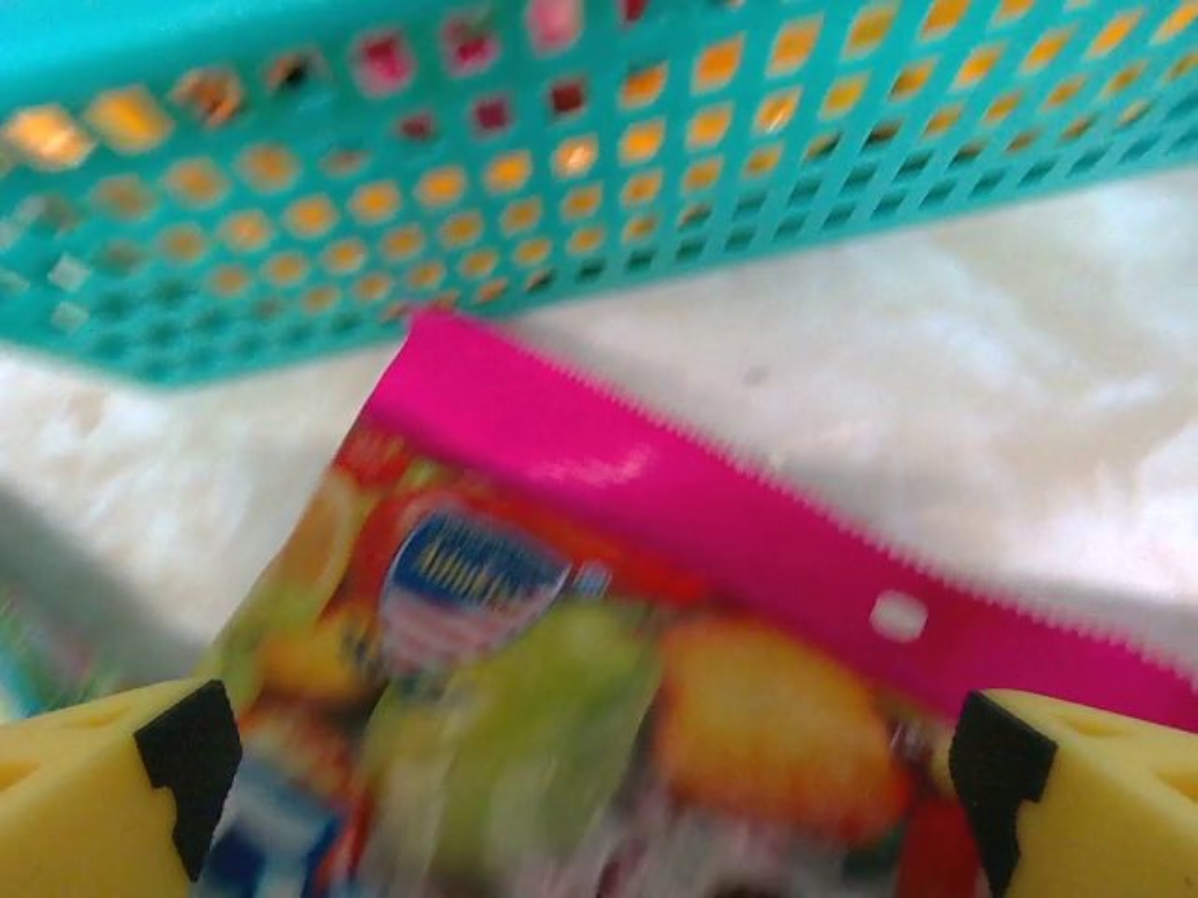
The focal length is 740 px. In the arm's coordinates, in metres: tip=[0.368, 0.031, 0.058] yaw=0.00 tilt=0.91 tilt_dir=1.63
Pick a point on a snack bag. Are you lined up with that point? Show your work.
Snack bag: pixel (618, 637)
Where the gripper would land, going straight down: (597, 730)
Offset right in the picture ≈ 0.003 m
Offset up in the picture ≈ 0.014 m
Picture right, in the arm's axes = (cos(yaw), sin(yaw)) = (cos(0.00), sin(0.00)) = (1.000, 0.000)
Picture up, in the arm's axes = (-sin(yaw), cos(yaw)) = (0.000, 1.000)
Move = offset right × picture right + offset up × picture up = 0.003 × (1.000, 0.000) + 0.014 × (0.000, 1.000) = (0.003, 0.014) m
Goal = tip + move = (0.368, 0.031) + (0.003, 0.014) = (0.371, 0.045) m
Distance to move = √(0.003² + 0.014²) = 0.014 m
Lined up (within 0.02 m)? 0.014 < 0.02, so yes
